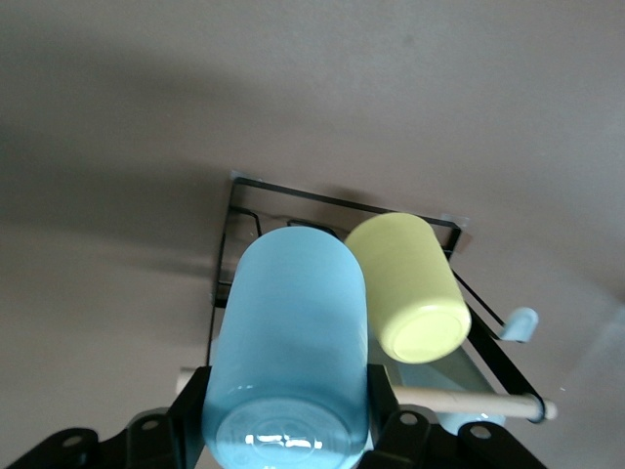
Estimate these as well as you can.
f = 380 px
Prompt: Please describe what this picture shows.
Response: The picture shows a light blue container and a yellow cup by a black wire rack with a wooden rod, set against a plain pale surface, with black gripper parts visible at the bottom edge.

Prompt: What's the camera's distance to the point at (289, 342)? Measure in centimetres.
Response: The distance between the lens and the point at (289, 342) is 12.8 cm.

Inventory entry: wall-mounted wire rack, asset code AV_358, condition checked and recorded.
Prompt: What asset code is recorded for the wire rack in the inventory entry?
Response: AV_358

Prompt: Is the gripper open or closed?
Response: Open

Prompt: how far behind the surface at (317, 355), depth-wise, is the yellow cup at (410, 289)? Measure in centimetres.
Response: Subtracting the depth of the surface at (317, 355) from that of the yellow cup at (410, 289) gives 11.0 cm.

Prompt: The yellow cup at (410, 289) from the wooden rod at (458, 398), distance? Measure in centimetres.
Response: A string stretched from the yellow cup at (410, 289) to the wooden rod at (458, 398) would measure 9.1 cm.

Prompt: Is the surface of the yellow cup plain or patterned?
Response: Plain

